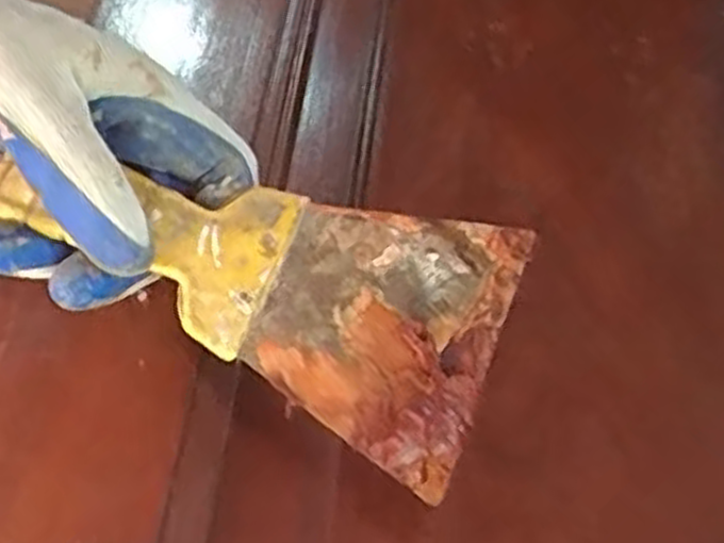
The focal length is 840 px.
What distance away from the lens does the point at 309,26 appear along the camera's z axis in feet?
1.361

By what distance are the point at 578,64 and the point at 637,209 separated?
8.9 centimetres

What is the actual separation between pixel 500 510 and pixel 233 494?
93 mm

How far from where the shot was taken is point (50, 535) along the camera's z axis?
10.42 inches

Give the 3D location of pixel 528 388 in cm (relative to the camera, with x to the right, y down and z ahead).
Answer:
(6.4, 4.5, 31.9)

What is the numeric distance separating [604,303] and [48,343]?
8.57 inches

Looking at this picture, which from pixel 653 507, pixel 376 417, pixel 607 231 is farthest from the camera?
pixel 607 231

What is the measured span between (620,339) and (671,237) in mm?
64

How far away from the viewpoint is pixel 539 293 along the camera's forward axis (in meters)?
0.342

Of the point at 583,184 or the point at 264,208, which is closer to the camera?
the point at 264,208

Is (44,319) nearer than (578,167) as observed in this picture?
Yes

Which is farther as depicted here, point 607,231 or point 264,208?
point 607,231

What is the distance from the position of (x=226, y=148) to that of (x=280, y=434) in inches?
4.04

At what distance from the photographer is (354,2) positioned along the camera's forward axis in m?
0.440

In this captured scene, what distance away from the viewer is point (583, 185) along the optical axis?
14.95 inches

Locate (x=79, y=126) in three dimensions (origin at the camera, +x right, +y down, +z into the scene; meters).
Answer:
(-0.090, -0.046, 0.269)

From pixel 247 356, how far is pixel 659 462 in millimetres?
156

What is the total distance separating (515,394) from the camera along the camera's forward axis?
31.7 centimetres

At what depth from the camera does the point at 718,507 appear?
0.981 feet

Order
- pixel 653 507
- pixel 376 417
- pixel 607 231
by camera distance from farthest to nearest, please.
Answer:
pixel 607 231, pixel 653 507, pixel 376 417

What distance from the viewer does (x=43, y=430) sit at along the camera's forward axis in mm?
283

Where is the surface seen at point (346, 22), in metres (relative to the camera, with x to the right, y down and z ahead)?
(-0.008, -0.129, 0.433)

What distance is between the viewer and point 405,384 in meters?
0.274
